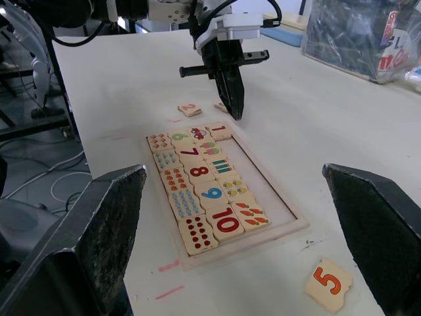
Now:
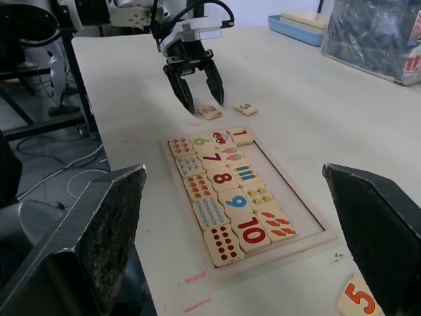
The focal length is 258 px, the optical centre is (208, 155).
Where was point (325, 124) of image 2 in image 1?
[302, 119]
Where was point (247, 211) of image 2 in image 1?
[222, 202]
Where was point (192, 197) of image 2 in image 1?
[168, 190]
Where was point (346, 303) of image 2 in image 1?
[314, 285]
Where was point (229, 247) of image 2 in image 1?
[203, 236]
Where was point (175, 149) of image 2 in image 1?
[153, 144]
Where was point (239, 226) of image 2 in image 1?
[213, 216]
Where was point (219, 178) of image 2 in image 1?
[196, 171]
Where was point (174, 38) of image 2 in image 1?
moved
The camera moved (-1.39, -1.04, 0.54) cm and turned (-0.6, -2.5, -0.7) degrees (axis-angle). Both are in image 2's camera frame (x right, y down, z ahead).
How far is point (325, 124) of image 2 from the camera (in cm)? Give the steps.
Same point in image 1: (302, 119)
Lens distortion: small
Without the rotation = (302, 119) rotated by (0.6, 2.5, 0.7) degrees = (316, 117)
Disparity in x = 316 - 325 = -9 px, too small to triangulate
Estimated depth ≈ 39.8 cm
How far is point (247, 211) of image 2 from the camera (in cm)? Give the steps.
Same point in image 1: (222, 202)
Lens distortion: small
Without the rotation = (222, 202) rotated by (0.6, 2.5, 0.7) degrees = (233, 200)
Disparity in x = 233 - 247 = -14 px
Pixels from centre = 233 - 208 = 25 px
Depth = (focal length × move right - pixels from centre × move ahead) / disparity = (258 × (-1.39) - 25 × 0.54) / (-14) = (-358.62 - 13.5) / (-14) = -372.12 / (-14) = 26.6 cm
